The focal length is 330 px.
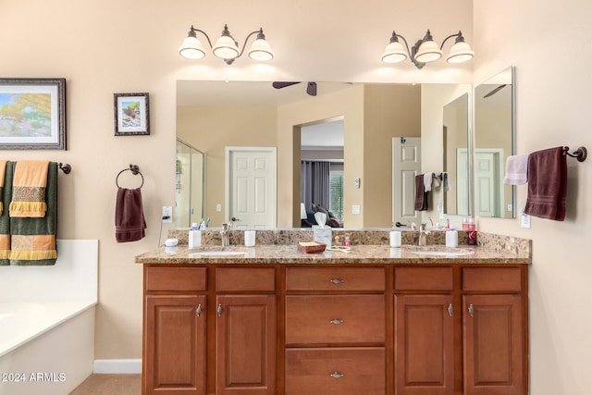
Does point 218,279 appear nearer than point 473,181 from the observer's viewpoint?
Yes

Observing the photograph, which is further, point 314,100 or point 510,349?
point 314,100

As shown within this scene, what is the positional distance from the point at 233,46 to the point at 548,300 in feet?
8.30

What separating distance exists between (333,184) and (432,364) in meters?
1.52

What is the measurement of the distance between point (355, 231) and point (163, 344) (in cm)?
149

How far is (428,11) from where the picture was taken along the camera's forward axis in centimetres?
259

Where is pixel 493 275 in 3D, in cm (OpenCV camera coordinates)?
(117, 46, 196)

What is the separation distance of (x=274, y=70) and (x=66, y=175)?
1742 mm

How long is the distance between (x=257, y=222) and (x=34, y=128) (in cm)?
177

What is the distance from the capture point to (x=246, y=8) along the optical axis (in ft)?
8.33

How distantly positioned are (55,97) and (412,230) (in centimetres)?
284

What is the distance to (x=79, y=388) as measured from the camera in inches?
87.7

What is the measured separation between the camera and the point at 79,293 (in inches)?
96.0

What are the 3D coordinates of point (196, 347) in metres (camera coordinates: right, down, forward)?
(-0.58, 0.87, 1.92)

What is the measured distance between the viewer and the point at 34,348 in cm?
185

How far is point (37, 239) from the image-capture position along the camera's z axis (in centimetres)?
230

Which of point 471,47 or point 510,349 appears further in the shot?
point 471,47

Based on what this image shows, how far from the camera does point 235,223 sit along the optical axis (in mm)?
2510

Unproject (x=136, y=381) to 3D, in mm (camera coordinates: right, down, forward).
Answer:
(-1120, 1292, 2326)

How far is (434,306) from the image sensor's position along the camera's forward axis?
76.5 inches

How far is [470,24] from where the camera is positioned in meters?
2.61
